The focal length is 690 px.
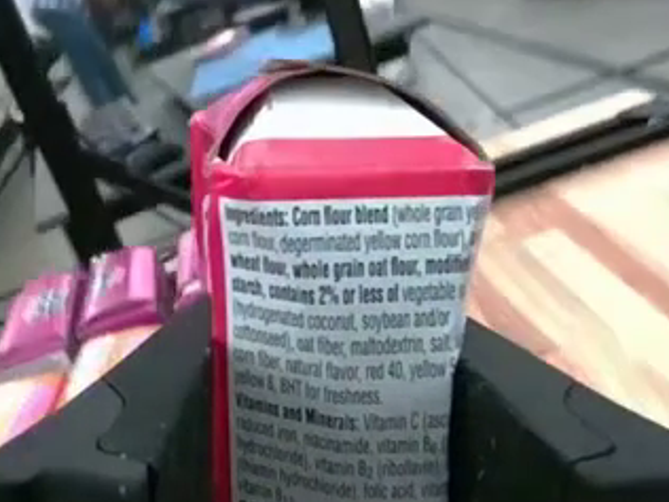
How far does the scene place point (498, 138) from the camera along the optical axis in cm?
107.2

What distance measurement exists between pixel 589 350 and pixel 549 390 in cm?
58.0

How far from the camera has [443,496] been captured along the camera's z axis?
0.298ft

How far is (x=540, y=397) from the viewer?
0.246ft

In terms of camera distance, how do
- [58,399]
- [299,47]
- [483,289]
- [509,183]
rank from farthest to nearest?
[299,47] > [509,183] > [483,289] > [58,399]

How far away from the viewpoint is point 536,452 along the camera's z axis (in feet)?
0.22

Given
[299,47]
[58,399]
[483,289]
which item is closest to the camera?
[58,399]

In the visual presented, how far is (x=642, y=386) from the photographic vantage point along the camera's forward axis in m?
0.57

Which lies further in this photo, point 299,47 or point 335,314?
point 299,47

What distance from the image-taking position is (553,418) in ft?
0.23

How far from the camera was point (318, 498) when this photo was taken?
91 mm

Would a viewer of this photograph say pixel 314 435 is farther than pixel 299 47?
No

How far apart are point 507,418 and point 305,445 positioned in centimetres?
2.7

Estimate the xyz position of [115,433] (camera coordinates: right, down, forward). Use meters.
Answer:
(-0.020, 0.017, 0.062)

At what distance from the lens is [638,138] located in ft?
3.03

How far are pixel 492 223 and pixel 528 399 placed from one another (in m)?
0.80

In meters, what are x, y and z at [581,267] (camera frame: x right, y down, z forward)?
(0.244, 0.015, 0.728)

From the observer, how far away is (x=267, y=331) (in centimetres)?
8.4

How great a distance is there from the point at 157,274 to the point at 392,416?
0.28 metres

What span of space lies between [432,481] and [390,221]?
3.4cm

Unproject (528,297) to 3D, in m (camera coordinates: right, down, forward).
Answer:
(0.187, 0.044, 0.709)

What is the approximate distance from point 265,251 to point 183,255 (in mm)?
282
